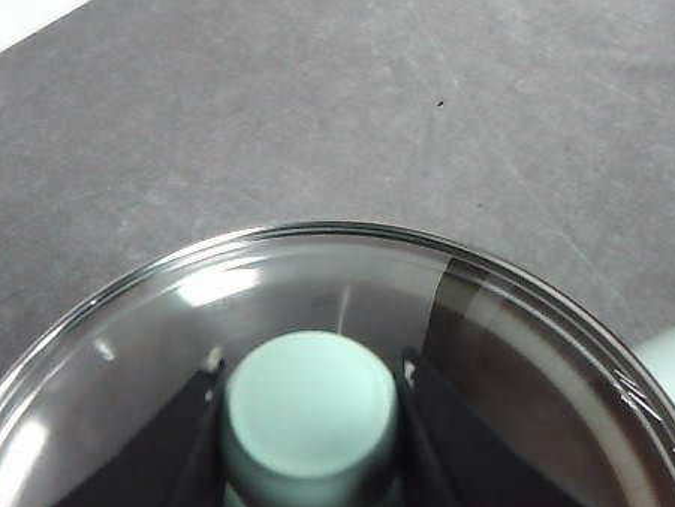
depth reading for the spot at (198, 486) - 0.097 m
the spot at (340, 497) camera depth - 0.105 m
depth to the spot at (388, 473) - 0.110 m
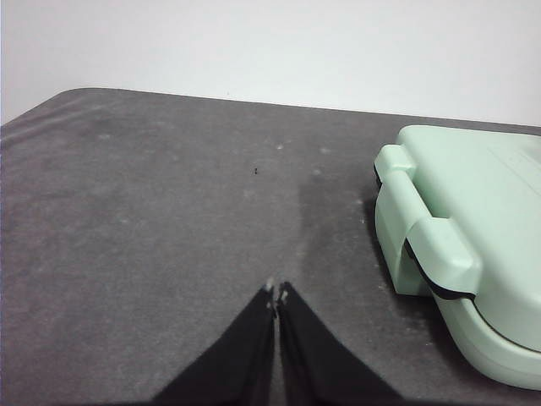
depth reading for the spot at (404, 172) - 0.320 m
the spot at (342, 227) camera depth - 0.373 m
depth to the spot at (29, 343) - 0.237 m
